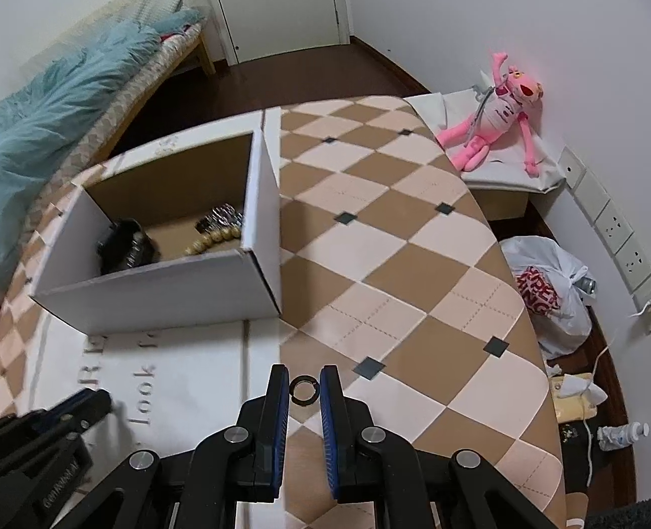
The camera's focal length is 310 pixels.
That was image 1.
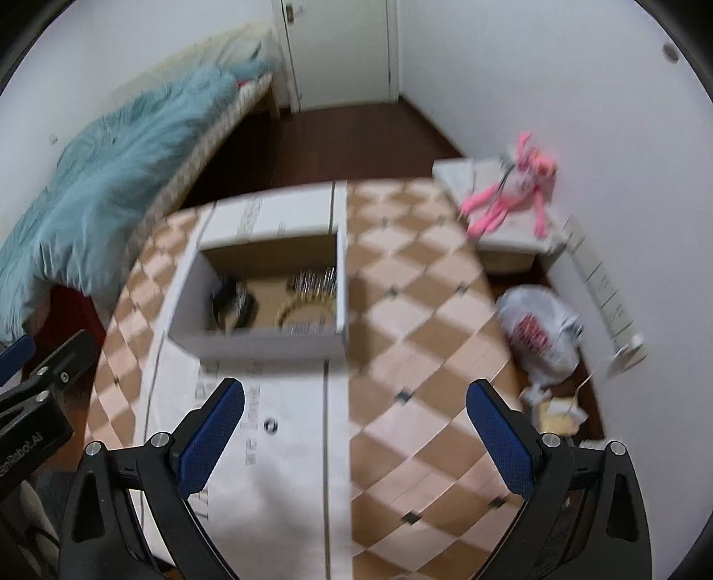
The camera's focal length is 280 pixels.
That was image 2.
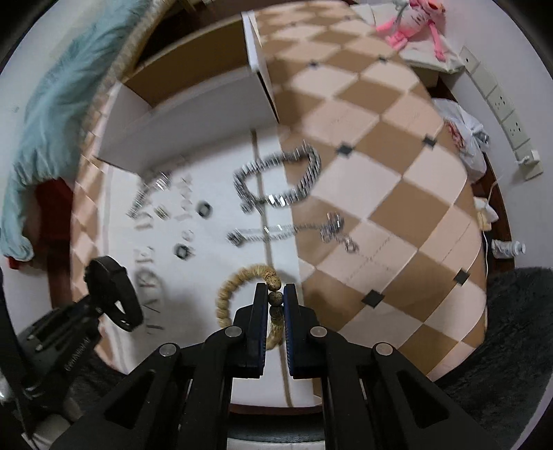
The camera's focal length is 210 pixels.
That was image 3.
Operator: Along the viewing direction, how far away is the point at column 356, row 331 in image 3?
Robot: 0.143 metres
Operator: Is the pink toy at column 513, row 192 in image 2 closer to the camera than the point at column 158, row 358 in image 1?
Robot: Nope
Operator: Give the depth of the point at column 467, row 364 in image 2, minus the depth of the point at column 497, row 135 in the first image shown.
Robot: -0.400 metres
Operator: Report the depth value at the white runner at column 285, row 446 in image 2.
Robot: 0.229 metres
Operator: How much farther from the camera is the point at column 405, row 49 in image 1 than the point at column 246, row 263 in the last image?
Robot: 1.034 metres
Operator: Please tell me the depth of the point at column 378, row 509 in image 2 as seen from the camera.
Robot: 0.192 metres
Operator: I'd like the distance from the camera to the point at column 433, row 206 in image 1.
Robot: 0.242 metres
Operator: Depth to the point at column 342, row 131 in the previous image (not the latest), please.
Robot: 1.566 metres
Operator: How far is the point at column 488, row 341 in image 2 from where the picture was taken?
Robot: 0.270 metres
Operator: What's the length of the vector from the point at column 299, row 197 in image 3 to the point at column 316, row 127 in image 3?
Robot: 0.067 metres
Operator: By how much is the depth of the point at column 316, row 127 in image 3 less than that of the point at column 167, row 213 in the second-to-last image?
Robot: 0.386 metres
